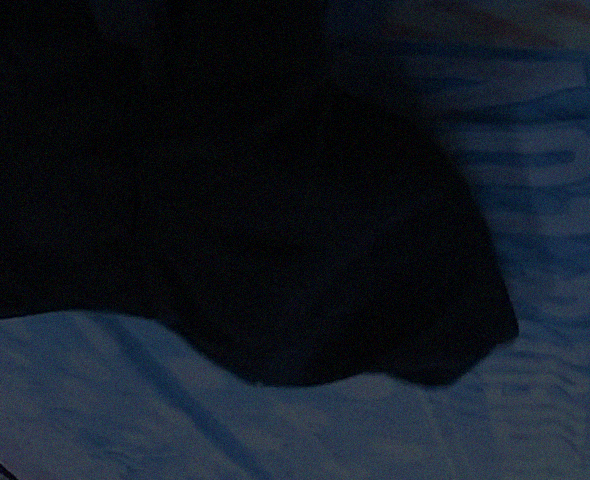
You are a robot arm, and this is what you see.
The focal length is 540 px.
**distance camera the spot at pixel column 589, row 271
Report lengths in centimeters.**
15.0 cm

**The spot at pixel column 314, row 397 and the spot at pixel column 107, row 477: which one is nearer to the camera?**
the spot at pixel column 314, row 397

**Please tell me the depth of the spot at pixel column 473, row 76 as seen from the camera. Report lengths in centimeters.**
12.3 cm

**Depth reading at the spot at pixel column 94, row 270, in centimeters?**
18.5 cm

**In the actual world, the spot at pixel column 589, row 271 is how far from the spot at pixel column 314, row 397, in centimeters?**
14.9 cm

